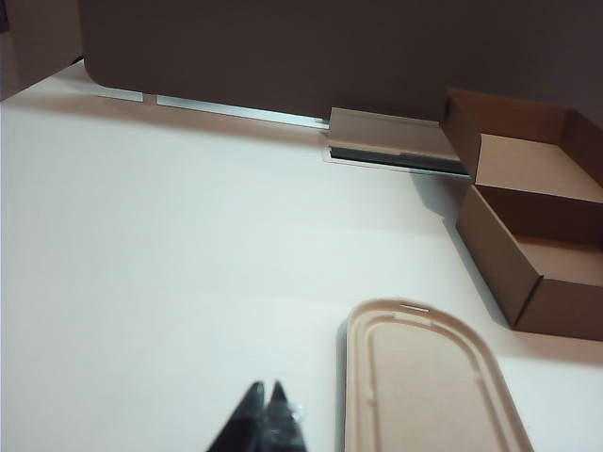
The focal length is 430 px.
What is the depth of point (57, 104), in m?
0.69
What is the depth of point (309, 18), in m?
0.68
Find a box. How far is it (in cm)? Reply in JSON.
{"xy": [532, 236], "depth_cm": 55.6}
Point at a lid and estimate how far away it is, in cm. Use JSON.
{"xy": [424, 381], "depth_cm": 33.2}
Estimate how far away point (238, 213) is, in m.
0.50
